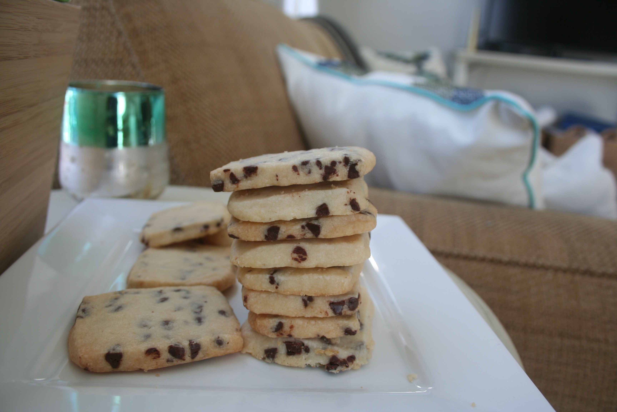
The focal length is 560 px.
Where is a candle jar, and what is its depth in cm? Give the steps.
Position in the image: (114, 139)
Opposite edges: (109, 80), (118, 196)
Apparent size = sqrt((118 - 109)^2 + (196 - 80)^2) = 116 px
Physical size ≈ 8.8 cm
Depth = focal length * physical size / apparent size = 560 * 8.8 / 116 = 42.5 cm
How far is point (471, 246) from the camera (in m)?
0.45
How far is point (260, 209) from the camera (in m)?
0.29
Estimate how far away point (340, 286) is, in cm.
29.3
